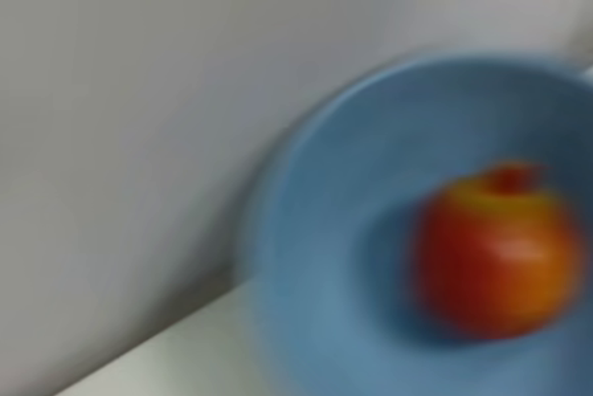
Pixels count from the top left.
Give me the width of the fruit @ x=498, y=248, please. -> 3.2 inches
